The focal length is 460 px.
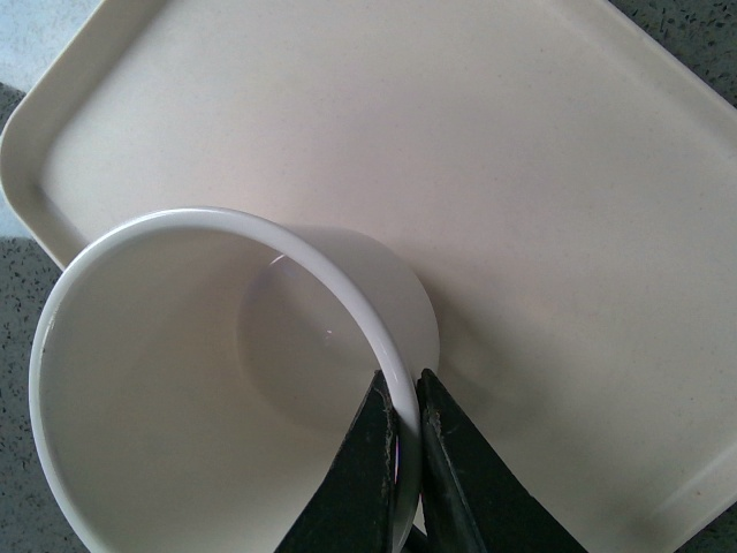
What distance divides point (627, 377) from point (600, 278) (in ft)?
0.127

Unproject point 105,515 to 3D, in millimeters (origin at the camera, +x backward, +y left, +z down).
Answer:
(-103, 60, 53)

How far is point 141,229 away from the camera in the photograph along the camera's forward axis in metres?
0.090

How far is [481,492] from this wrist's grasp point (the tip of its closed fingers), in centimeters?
3.7

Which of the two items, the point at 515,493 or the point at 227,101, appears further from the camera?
the point at 227,101

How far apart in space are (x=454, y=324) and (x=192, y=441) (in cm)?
10.2

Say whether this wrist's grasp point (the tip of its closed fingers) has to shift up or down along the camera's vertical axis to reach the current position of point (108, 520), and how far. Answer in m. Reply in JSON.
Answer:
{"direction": "down", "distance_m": 0.032}

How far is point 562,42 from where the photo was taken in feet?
0.573

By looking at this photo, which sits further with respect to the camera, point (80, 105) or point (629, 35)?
point (80, 105)

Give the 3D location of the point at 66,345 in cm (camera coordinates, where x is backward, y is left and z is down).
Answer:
(-10.4, 7.0, 1.4)

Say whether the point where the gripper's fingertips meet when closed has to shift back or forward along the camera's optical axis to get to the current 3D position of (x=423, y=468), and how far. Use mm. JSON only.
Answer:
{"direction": "back", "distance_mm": 18}

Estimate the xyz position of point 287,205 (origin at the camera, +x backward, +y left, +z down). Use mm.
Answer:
(-191, 34, -32)

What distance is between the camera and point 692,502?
0.163 m

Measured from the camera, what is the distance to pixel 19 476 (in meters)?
0.215

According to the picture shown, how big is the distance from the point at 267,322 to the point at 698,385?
16.5 cm

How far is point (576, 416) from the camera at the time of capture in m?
0.174

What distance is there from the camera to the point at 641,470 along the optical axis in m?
0.171

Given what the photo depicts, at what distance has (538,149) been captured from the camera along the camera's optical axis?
0.176 m

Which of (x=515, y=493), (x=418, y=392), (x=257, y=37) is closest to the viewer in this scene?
(x=515, y=493)

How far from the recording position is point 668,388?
169mm

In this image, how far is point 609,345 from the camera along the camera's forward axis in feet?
0.565

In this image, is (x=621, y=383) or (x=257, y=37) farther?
(x=257, y=37)

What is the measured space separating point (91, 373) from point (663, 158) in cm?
19.9

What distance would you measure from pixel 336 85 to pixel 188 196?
79mm

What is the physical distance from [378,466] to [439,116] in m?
0.148

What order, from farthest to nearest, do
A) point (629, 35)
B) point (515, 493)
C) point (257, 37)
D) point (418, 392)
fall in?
point (257, 37)
point (629, 35)
point (418, 392)
point (515, 493)

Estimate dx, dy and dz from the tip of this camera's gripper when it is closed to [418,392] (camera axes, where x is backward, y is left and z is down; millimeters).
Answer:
(9, -2, -1)
